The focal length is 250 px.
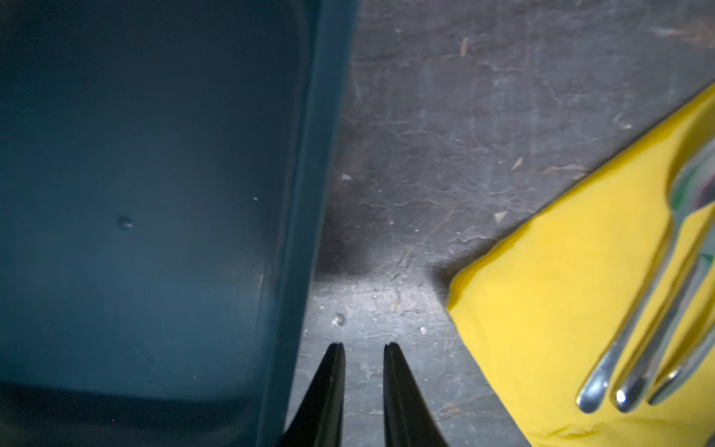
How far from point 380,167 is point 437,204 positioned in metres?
0.03

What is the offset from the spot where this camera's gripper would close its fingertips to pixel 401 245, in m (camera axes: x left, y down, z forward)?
(-0.020, -0.038, 0.026)

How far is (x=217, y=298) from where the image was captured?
0.391ft

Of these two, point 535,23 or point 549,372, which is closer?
point 535,23

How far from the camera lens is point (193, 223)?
4.33 inches

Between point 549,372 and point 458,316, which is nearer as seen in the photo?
point 458,316

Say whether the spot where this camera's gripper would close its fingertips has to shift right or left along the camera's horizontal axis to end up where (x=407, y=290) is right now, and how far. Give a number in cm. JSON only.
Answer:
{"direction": "right", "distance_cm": 2.5}

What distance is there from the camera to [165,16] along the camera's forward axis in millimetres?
92

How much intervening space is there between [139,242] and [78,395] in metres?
0.08

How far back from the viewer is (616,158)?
0.392 feet

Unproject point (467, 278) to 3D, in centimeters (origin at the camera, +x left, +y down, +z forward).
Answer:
(-5.3, 2.9, 12.4)

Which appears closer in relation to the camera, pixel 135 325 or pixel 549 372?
pixel 135 325

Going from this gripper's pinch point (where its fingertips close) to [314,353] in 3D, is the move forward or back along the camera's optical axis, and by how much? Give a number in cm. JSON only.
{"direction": "forward", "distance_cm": 3.6}

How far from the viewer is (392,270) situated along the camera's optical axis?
0.12 meters

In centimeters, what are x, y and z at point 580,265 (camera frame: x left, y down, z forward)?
(-11.4, 2.3, 13.0)

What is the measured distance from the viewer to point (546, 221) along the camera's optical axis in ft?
0.40

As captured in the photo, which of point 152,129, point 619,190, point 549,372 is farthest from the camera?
point 549,372

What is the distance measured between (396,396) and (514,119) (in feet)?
0.37

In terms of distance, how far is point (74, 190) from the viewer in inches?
4.04

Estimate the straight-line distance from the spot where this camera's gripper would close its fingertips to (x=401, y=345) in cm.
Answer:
4.8

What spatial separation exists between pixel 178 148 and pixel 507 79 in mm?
141

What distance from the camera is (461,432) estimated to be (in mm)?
152

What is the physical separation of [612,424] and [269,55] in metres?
0.28

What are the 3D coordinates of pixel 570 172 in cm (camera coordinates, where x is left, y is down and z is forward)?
(-10.1, -2.0, 12.0)

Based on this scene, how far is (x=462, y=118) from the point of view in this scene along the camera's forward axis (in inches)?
4.30

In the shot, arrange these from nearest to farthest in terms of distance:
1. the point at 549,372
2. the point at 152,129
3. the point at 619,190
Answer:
the point at 152,129, the point at 619,190, the point at 549,372

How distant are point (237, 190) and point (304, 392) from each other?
0.11 metres
